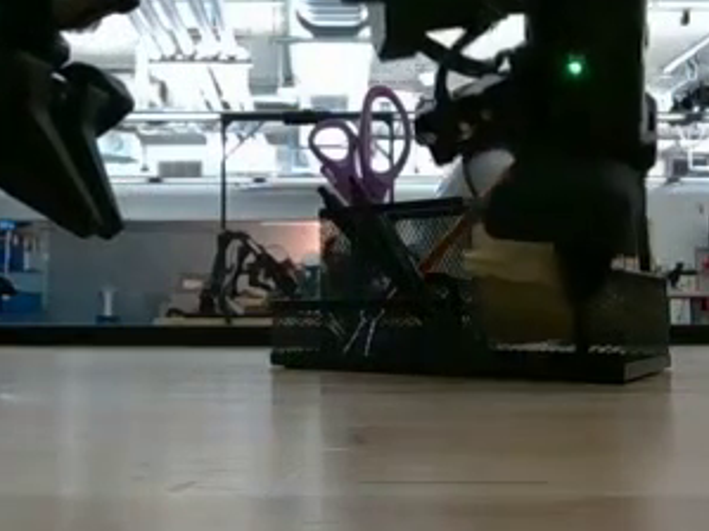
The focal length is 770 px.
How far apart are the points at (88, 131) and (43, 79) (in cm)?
4.7
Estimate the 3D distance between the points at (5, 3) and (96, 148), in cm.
7.7
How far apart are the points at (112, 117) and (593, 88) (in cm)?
26.1
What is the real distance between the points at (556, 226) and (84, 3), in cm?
23.8
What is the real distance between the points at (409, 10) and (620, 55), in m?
0.099
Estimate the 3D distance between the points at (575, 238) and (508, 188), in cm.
3.4
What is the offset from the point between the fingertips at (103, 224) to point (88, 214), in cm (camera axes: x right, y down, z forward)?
-0.2, -0.4, -1.4
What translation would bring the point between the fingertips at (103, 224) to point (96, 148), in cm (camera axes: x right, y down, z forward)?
-1.1, -3.7, 2.5
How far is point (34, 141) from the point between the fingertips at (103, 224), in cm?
4.7
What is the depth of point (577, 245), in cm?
31.7
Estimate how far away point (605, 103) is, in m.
0.358
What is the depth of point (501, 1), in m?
0.341
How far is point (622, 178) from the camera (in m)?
0.318
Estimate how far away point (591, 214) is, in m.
0.310
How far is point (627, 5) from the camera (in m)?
0.346
